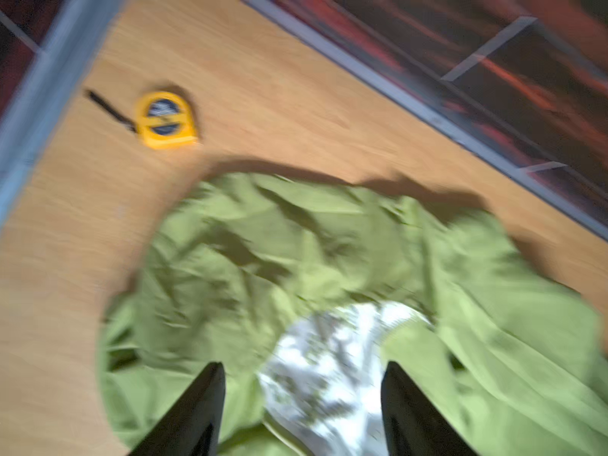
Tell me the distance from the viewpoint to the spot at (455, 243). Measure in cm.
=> 35.0 centimeters
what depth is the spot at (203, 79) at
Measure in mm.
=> 327 millimeters
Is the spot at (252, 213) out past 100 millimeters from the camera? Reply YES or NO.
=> YES
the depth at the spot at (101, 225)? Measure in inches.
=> 11.7 inches
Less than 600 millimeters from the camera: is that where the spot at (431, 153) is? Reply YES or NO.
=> YES
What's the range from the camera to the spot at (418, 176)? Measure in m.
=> 0.390 meters
